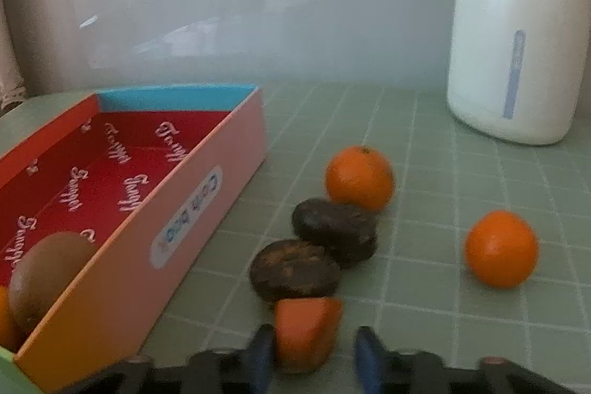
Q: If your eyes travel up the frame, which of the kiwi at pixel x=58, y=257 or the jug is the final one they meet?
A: the jug
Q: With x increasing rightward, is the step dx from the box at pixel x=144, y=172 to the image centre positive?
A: yes
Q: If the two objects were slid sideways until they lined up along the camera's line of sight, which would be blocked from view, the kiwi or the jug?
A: the jug
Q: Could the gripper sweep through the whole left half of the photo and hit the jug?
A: no
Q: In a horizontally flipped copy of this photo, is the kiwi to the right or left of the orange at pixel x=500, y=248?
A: right
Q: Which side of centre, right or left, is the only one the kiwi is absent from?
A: right
